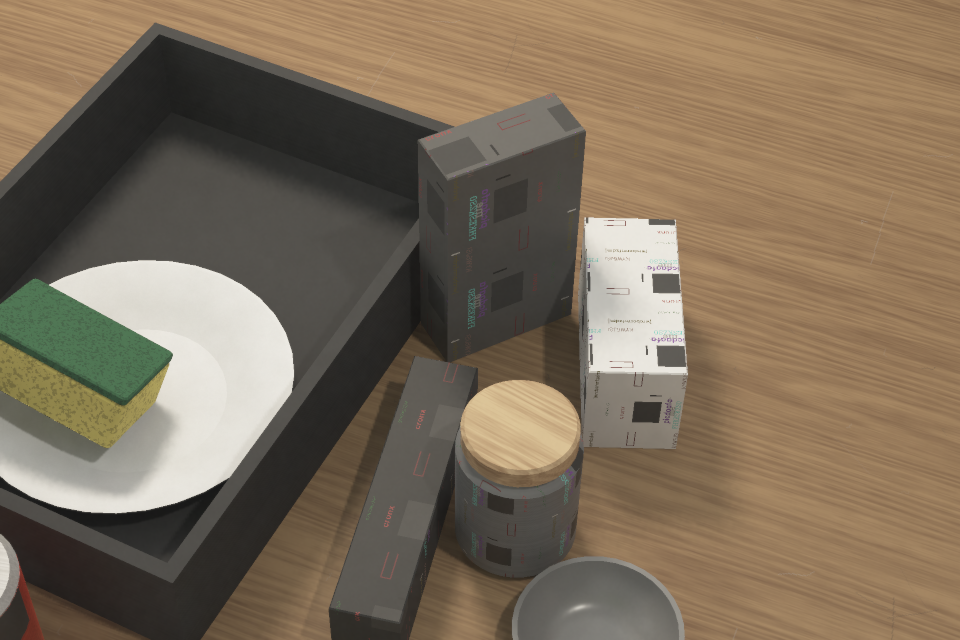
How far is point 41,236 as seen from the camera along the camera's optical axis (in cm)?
115.5

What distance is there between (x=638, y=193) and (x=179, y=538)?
0.408 metres

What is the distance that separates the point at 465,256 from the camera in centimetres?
104.3

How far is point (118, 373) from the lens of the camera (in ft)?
3.349

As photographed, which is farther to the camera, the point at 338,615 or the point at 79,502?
the point at 79,502

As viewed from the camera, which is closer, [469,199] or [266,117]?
[469,199]

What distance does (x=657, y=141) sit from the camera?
1.249 m

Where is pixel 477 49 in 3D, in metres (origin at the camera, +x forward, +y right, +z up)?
(1.313, -0.002, 0.203)

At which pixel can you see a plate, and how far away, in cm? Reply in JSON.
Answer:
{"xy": [192, 403], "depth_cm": 107.7}

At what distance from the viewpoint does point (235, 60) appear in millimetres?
1186

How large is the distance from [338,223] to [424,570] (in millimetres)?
295

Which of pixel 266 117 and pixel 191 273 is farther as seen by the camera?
pixel 266 117

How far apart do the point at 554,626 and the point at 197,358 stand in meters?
0.291

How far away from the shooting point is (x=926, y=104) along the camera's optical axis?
50.36 inches

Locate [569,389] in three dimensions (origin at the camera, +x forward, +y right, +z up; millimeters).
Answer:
(1098, 56, -44)

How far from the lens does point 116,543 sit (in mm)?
928

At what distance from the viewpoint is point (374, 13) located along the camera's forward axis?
4.392 feet

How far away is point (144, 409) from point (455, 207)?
229mm
